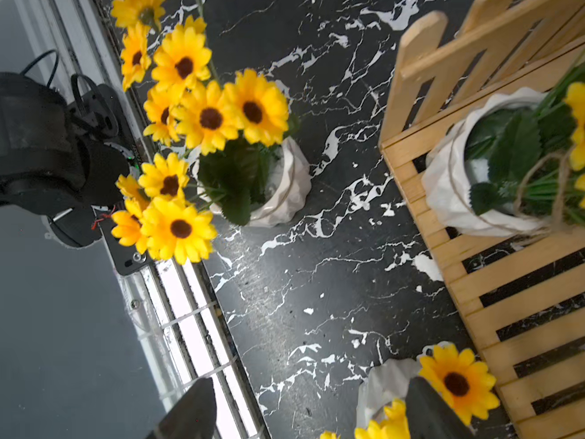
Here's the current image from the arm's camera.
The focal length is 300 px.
Point 390,294 has a depth from the camera of 28.4 cm.
Point 327,231 and point 530,85 sit about 21.4 cm from each other.
In the real scene, point 218,322 and point 402,287 are separated by 19.8 cm, point to point.
Taking depth into account, point 86,68 and point 182,31 are 27.9 cm apart.
In this photo, of point 86,68 and point 402,287, the one closer to the camera is point 402,287.
From where the picture was taken, point 327,231 is about 30.1 cm away.
Relative to the camera, point 530,85 sits at a depth of 24.4 cm.
From the viewpoint of this photo, point 182,31 is 16.8 cm away.
